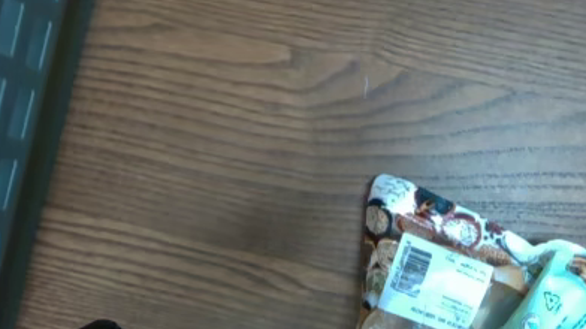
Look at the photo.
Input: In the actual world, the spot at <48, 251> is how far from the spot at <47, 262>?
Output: 0.006 m
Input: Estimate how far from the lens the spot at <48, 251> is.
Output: 0.309 m
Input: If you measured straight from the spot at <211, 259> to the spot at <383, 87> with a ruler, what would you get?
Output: 0.141 m
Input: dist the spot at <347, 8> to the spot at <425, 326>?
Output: 0.185 m
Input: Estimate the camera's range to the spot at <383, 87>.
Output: 0.279 m
